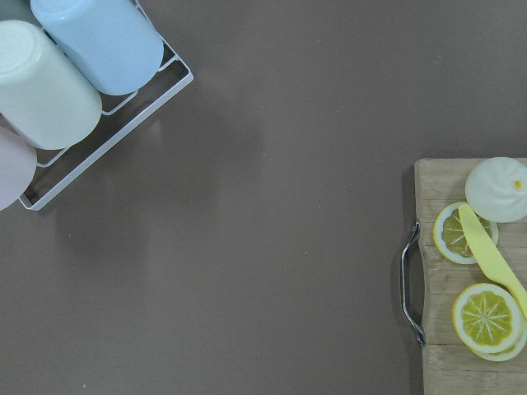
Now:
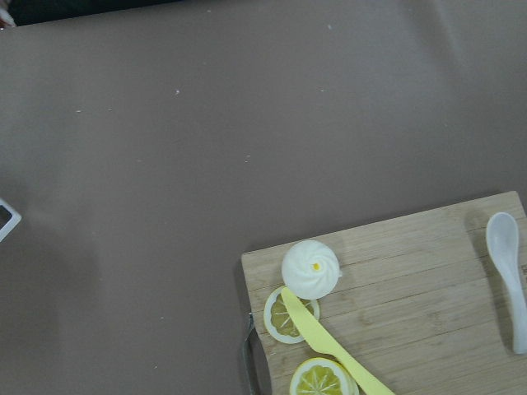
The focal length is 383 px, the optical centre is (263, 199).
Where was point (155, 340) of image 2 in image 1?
[308, 227]
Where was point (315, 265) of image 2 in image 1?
[517, 183]
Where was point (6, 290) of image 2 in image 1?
[171, 145]
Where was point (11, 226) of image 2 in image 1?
[184, 84]
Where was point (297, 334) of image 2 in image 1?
[469, 255]
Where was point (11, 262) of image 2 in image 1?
[179, 120]
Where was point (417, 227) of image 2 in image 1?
out of view
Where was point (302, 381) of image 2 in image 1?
[469, 303]
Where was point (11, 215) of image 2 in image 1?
[188, 72]
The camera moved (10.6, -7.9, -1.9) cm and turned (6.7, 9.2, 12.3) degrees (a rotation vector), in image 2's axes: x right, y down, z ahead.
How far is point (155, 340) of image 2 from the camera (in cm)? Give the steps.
In image 1: (308, 227)
Lens distortion: small
Without the rotation = (308, 227) rotated by (-6.7, -9.2, -12.3) degrees = (257, 268)
Shift in x = 257 − 155 = 102 px
Pixels from centre = 257 − 263 = -6 px
Depth = (focal length × move right − pixels from centre × move ahead) ÷ shift = (383 × 10.6 − (-6) × (-1.9)) ÷ 102 = (4059.8 − 11.4) ÷ 102 = 4048.4 ÷ 102 = 39.7 cm
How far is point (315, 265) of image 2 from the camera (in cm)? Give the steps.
In image 1: (517, 183)
Lens distortion: small
Without the rotation = (517, 183) rotated by (-6.7, -9.2, -12.3) degrees = (432, 184)
Shift in x = 432 − 315 = 117 px
Pixels from centre = 432 − 263 = 169 px
Depth = (focal length × move right − pixels from centre × move ahead) ÷ shift = (383 × 10.6 − 169 × (-1.9)) ÷ 117 = (4059.8 − (-321.1)) ÷ 117 = 4380.9 ÷ 117 = 37.4 cm
